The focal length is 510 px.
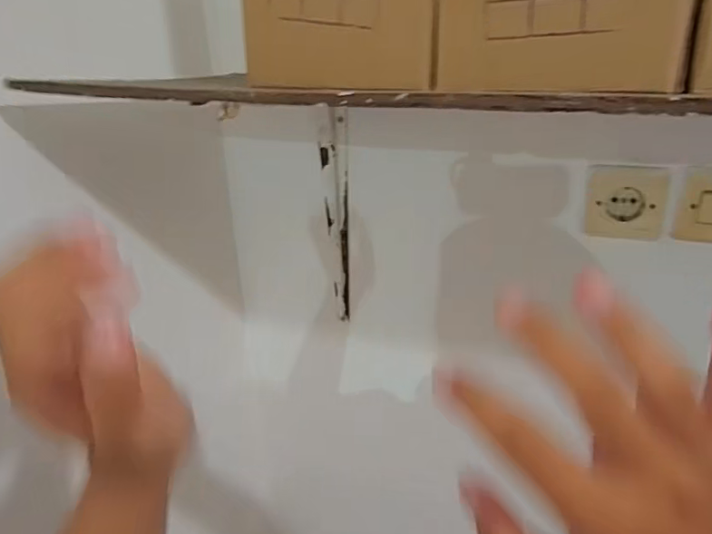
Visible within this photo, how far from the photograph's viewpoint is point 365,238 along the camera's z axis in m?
0.694

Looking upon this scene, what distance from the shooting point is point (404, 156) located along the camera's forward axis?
24.60 inches

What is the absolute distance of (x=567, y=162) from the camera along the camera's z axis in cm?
55.8

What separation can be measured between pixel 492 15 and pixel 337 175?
1.300ft

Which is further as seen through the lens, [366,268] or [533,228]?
[366,268]

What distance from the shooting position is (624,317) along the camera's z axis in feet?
0.551

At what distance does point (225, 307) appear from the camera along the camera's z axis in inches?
31.51

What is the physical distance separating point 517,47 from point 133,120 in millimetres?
489

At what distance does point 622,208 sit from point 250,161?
500mm

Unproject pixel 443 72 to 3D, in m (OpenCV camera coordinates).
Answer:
(0.055, -0.124, 0.318)

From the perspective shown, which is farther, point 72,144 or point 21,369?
point 72,144

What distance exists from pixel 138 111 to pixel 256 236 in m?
0.255

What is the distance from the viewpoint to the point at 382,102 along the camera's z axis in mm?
285

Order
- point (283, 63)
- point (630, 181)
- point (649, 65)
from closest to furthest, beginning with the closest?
point (649, 65), point (283, 63), point (630, 181)

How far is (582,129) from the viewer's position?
539 millimetres

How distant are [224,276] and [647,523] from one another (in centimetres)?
69.6

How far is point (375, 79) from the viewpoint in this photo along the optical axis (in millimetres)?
335

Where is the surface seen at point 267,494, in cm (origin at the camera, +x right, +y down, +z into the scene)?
(-15.4, 39.4, 90.1)

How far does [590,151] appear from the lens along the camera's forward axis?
54.4 cm

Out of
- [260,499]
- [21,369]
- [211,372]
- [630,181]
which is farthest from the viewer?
[260,499]

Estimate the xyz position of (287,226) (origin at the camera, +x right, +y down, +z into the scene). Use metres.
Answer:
(-0.110, -0.066, 0.818)

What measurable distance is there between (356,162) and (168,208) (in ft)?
0.872

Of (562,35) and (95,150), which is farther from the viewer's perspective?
(95,150)
